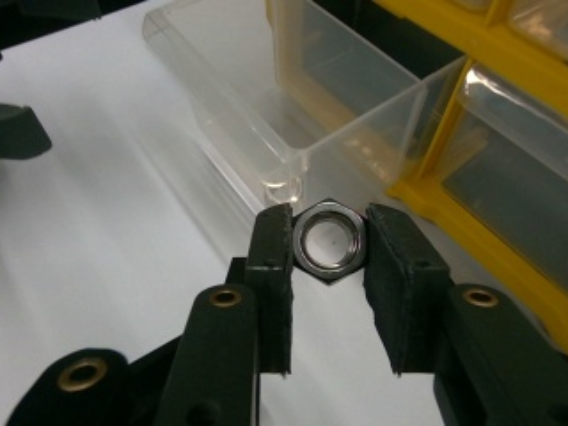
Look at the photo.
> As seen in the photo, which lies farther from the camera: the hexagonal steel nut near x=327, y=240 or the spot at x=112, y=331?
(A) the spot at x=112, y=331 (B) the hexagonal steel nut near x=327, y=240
A
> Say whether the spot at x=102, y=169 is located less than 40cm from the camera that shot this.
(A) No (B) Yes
B
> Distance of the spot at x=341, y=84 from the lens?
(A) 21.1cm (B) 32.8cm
A
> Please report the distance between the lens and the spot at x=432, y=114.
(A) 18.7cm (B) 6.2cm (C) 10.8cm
A
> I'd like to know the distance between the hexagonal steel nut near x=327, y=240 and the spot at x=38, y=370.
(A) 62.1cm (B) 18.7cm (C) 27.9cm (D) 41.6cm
B
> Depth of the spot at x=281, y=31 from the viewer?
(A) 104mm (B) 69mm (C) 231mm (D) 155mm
C
